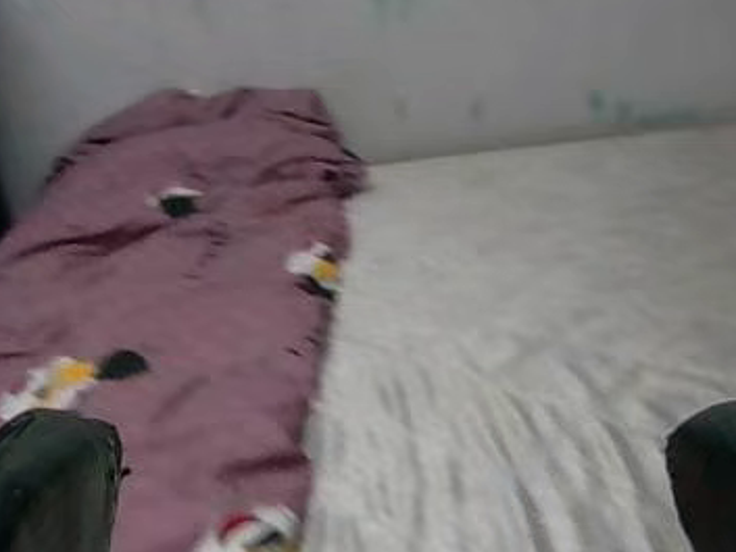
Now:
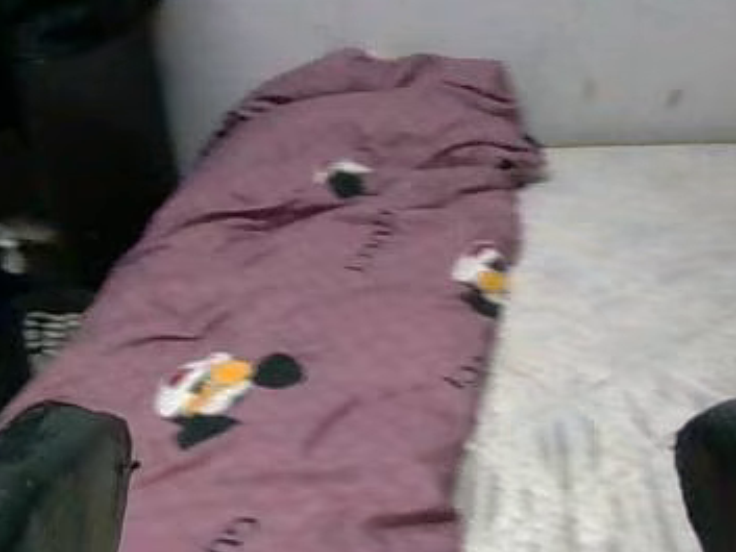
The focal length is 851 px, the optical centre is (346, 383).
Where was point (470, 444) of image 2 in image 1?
[314, 403]
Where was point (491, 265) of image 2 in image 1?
[322, 257]
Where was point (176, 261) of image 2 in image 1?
[12, 289]
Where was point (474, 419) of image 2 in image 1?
[317, 383]
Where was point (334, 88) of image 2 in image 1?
[159, 125]
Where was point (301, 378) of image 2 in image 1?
[145, 368]
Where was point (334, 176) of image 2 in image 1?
[166, 199]
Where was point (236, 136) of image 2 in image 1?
[65, 177]
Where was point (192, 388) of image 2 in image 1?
[36, 392]
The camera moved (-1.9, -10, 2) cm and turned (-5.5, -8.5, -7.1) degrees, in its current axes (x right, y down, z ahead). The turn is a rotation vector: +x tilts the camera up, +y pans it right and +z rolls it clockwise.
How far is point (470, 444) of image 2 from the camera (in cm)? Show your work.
In image 1: (314, 403)
Lens distortion: small
Corrected for the turn = (314, 403) rotated by (5.5, 8.5, 7.1) degrees = (443, 325)
Parallax in y = 325 - 444 = -119 px
Pixels from centre = 325 - 383 = -58 px
Depth = (focal length × move down - pixels from centre × move ahead) / parallax = (851 × (-10) - (-58) × 2) / (-119) = (-8510 - (-116)) / (-119) = -8394 / (-119) = 70.5 cm
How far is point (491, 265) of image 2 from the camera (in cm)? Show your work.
In image 1: (322, 257)
Lens distortion: small
Corrected for the turn = (322, 257) rotated by (5.5, 8.5, 7.1) degrees = (471, 177)
Parallax in y = 177 - 265 = -88 px
Pixels from centre = 177 - 383 = -206 px
Depth = (focal length × move down - pixels from centre × move ahead) / parallax = (851 × (-10) - (-206) × 2) / (-88) = (-8510 - (-412)) / (-88) = -8098 / (-88) = 92.0 cm
